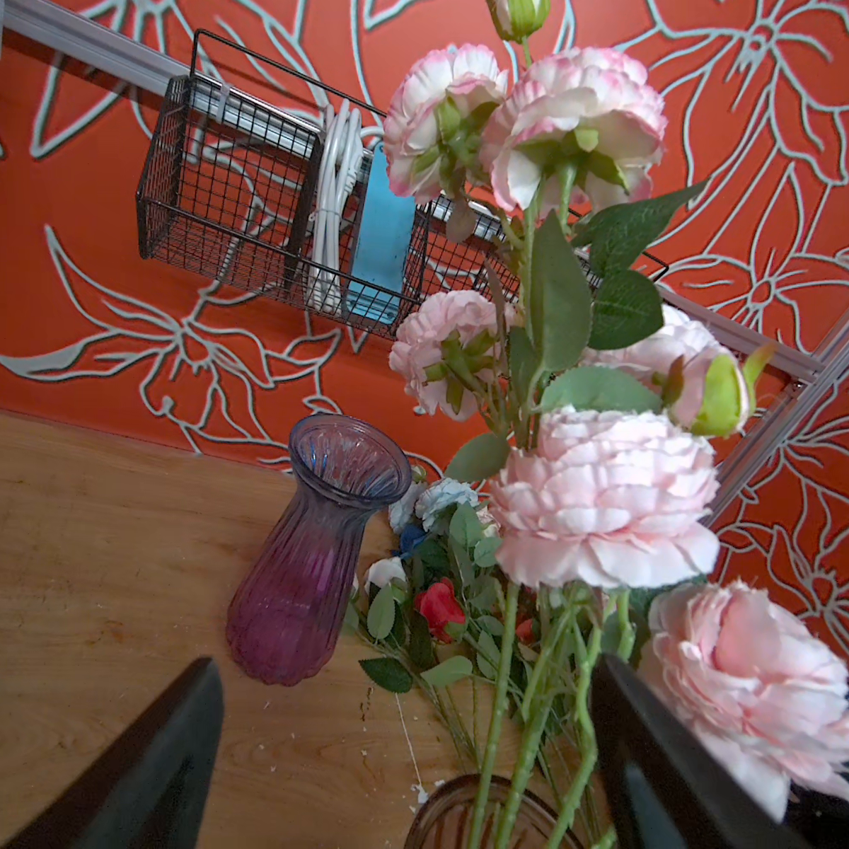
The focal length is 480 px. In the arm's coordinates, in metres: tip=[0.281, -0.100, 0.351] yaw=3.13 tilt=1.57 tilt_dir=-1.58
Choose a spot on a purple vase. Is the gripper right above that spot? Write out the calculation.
Purple vase: pixel (351, 470)
Where the gripper would land: below the picture
Offset right in the picture ≈ 0.014 m
Offset up in the picture ≈ 0.265 m
Picture right, in the arm's axes = (cos(yaw), sin(yaw)) = (cos(3.13), sin(3.13)) = (-1.000, 0.012)
Picture up, in the arm's axes = (-sin(yaw), cos(yaw)) = (-0.012, -1.000)
Move = offset right · picture right + offset up · picture up = 0.014 · (-1.000, 0.012) + 0.265 · (-0.012, -1.000) = (-0.017, -0.265) m
Target = tip + move = (0.281, -0.100) + (-0.017, -0.265) = (0.264, -0.365) m
Distance to move = √((-0.017)² + (-0.265)²) = 0.266 m
Lined up (within 0.02 m)? 0.266 ≥ 0.02, so no
